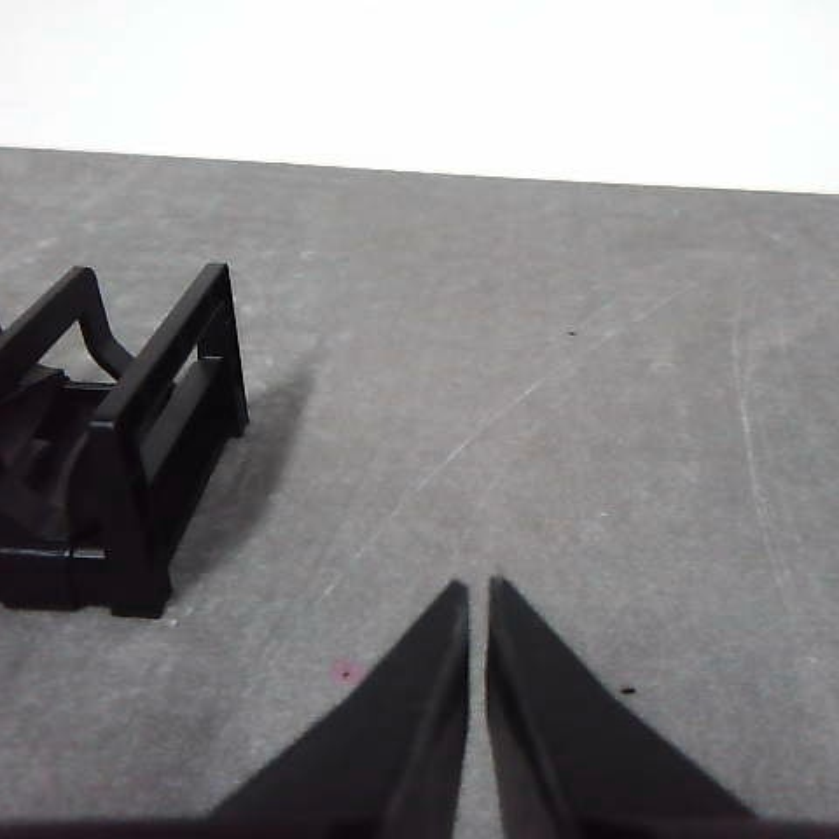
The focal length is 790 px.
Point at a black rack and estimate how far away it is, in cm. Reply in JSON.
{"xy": [51, 488], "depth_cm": 27.8}
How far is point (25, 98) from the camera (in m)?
0.669
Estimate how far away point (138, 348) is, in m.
0.414
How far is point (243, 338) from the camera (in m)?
0.430
